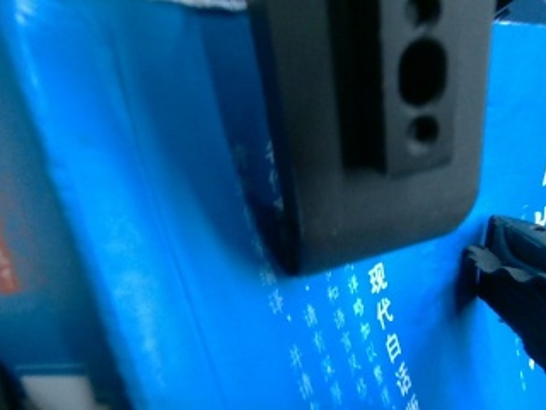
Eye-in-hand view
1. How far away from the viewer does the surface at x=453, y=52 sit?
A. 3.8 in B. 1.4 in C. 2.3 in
B
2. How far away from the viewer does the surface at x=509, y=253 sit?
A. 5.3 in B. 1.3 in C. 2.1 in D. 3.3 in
D
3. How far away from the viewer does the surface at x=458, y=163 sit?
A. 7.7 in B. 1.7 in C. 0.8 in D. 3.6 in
B
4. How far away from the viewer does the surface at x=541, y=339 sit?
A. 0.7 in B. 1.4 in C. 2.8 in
C
